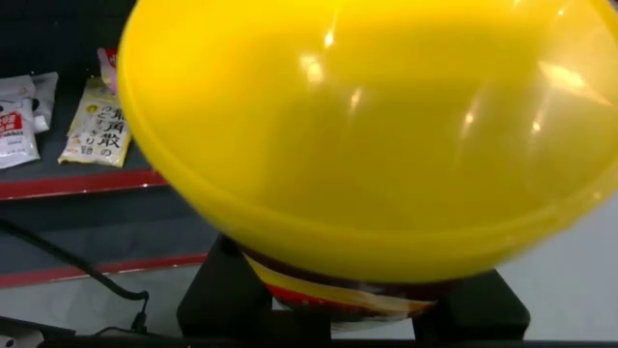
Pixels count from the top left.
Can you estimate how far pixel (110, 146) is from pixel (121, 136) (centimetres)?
3.0 centimetres or so.

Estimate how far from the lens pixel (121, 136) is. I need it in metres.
Estimated at 0.691 metres.

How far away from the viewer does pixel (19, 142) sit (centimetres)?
Roughly 66.2 centimetres.

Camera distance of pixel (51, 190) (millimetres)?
Its depth is about 663 millimetres.

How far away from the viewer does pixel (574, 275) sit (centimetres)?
Its depth is about 122.0 centimetres.

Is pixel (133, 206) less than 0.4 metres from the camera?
No.

